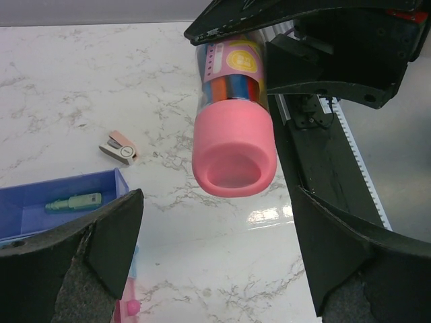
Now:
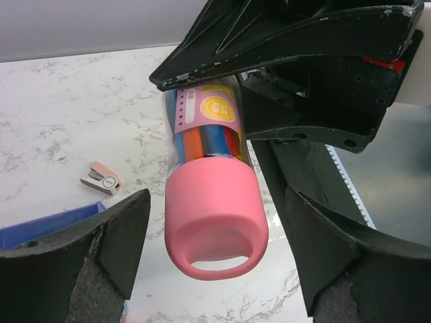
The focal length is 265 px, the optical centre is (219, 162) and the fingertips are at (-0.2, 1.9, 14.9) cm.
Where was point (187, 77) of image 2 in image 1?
[216, 32]
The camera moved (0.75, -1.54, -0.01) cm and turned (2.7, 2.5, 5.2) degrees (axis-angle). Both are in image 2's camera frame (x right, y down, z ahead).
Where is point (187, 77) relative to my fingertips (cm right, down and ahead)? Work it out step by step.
Same point in image 1: (216, 32)
Lens distortion: small
Without the rotation = (216, 32) rotated by (-2.7, -2.5, -5.2) degrees = (194, 48)
Parallax in y = 48 - 77 = -29 px
Pixels from centre = 48 - 162 = -114 px
Depth = (focal length * move down - pixels from centre * move ahead) / parallax = (265 * (-1.54) - (-114) * (-0.01)) / (-29) = (-408.1 - 1.14) / (-29) = -409.24 / (-29) = 14.1 cm
Right of the camera = (x - centre x) * depth / focal length = (187 - 219) * 14.1 / 265 = -1.7 cm
Down from the camera = (y - centre y) * depth / focal length = (77 - 162) * 14.1 / 265 = -4.5 cm
Offset = (right, down, depth) - fingertips = (-1.7, -4.5, 14.1) - (-0.2, 1.9, 14.9) = (-1.5, -6.4, -0.8) cm
Between the fingers? no
